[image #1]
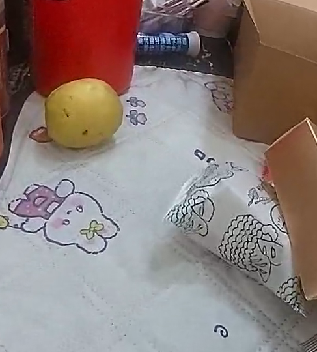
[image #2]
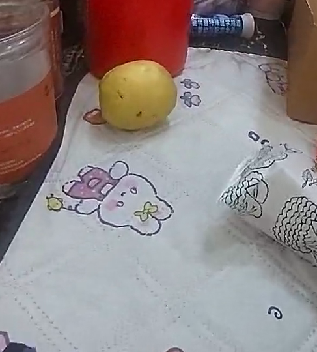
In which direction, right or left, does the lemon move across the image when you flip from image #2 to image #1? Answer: left
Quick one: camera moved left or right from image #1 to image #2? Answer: left
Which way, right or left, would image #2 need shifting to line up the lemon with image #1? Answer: left
